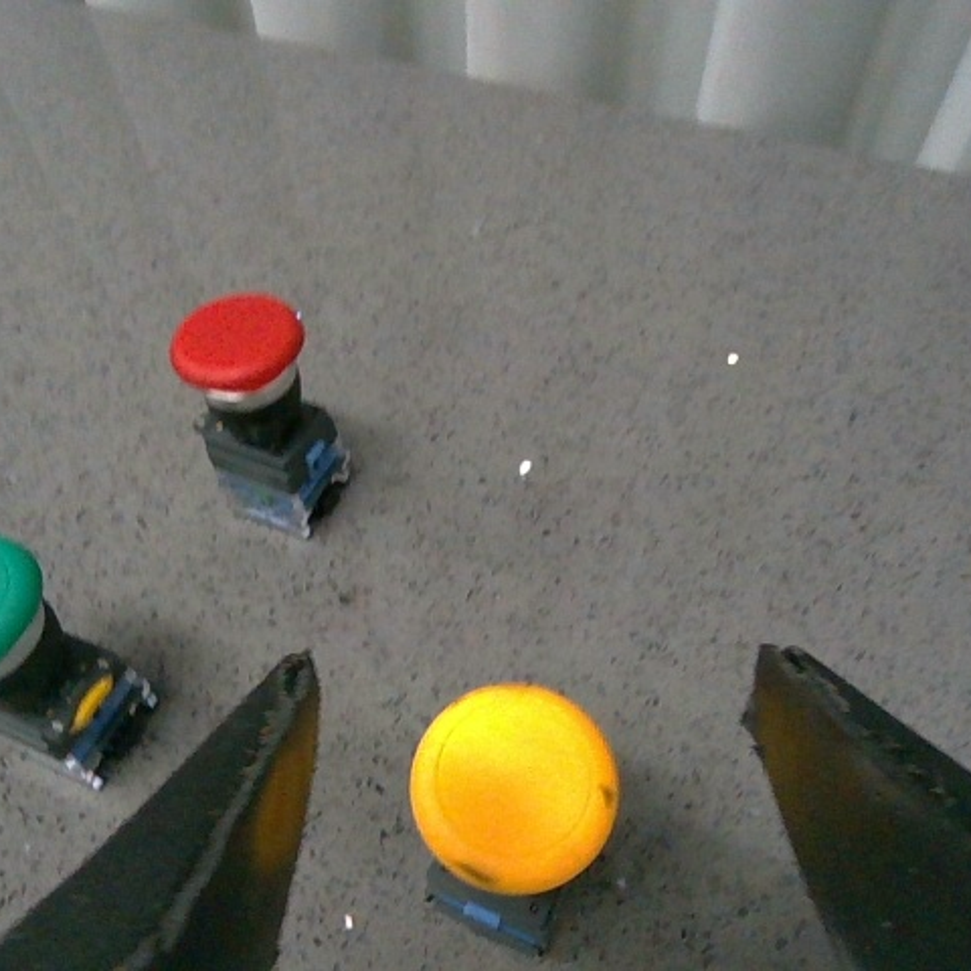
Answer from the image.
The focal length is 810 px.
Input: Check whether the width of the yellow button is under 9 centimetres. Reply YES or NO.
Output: YES
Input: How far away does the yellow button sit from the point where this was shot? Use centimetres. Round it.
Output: 15 centimetres
